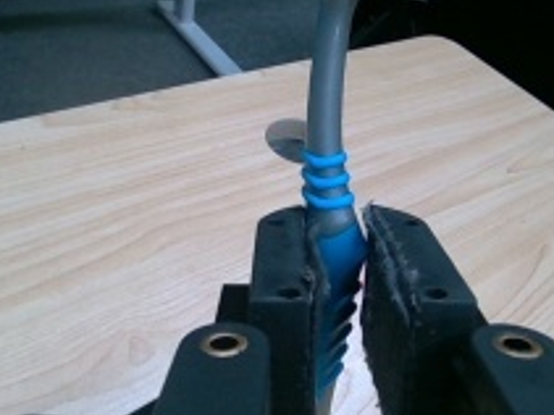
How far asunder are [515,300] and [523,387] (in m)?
0.287

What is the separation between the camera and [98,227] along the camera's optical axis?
11.88 inches

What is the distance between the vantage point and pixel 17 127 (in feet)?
1.125

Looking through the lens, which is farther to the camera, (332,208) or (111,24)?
(111,24)

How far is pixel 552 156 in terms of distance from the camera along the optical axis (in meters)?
0.445

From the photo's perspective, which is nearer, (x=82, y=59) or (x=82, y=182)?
(x=82, y=182)

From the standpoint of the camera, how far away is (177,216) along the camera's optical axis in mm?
318

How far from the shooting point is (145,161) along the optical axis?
34.5 cm

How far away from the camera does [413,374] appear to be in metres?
0.077

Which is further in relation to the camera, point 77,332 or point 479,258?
point 479,258

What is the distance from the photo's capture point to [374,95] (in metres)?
0.453

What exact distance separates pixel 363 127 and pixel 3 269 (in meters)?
0.258

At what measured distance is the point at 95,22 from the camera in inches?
64.16

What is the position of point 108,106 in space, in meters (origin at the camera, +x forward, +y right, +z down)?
(0.374, -0.109, -0.066)

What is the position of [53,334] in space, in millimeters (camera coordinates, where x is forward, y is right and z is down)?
(253, -99, 57)

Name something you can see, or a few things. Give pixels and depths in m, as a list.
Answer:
- toothbrush (329, 156): 0.099 m

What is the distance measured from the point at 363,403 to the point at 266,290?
0.644ft
